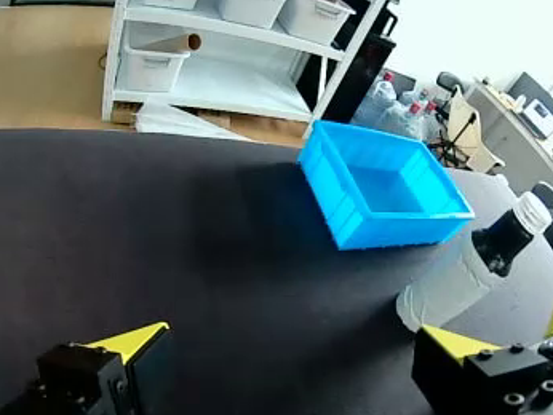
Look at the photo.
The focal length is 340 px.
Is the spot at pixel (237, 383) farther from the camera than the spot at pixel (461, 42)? nope
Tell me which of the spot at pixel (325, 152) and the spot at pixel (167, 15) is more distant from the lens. the spot at pixel (167, 15)
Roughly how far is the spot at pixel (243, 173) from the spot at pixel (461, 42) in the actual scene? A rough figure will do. approx. 238 cm
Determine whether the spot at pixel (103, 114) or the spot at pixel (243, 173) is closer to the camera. the spot at pixel (243, 173)
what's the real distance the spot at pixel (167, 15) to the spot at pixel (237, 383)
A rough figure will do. approx. 130 cm
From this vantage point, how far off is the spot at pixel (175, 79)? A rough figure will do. approx. 137 cm
